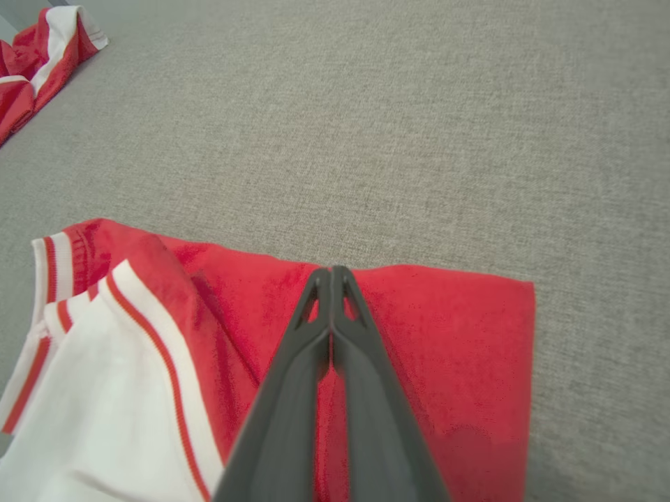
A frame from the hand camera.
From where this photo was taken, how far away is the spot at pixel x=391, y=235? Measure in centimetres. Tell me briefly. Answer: In this image, the depth of the spot at pixel x=391, y=235 is roughly 15.5 cm.
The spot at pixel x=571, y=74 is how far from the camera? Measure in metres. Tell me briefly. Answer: Relative to the camera, the spot at pixel x=571, y=74 sits at a depth of 0.167 m.
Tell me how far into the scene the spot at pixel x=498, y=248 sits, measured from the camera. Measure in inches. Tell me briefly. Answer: From the lens, the spot at pixel x=498, y=248 is about 5.5 in away.
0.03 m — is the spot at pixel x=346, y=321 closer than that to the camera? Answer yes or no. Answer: no
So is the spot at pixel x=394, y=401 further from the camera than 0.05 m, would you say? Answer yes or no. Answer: yes
